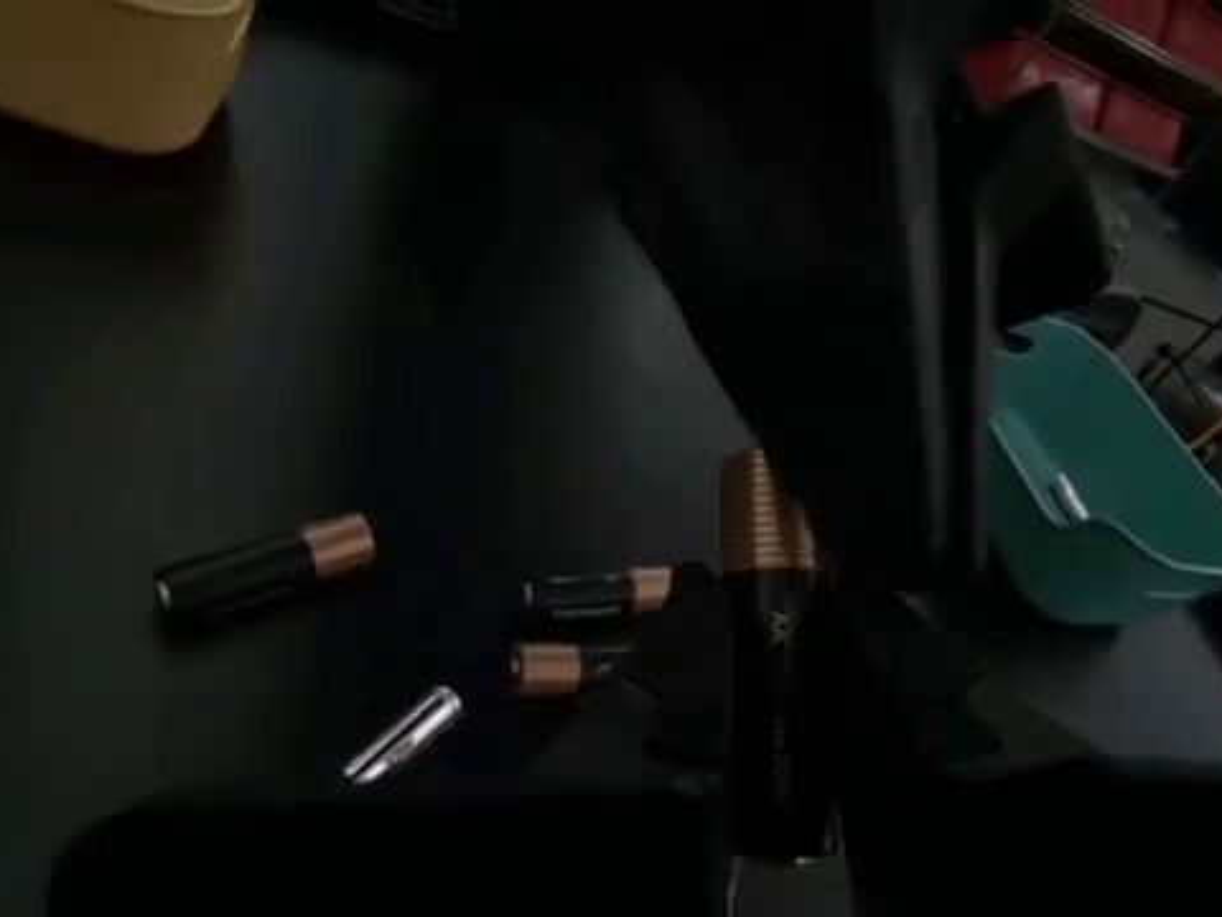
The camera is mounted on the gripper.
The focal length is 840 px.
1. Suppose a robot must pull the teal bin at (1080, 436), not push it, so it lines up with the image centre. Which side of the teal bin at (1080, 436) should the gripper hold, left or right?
left
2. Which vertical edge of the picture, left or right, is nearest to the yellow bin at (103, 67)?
left
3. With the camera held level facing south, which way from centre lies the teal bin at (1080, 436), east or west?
west
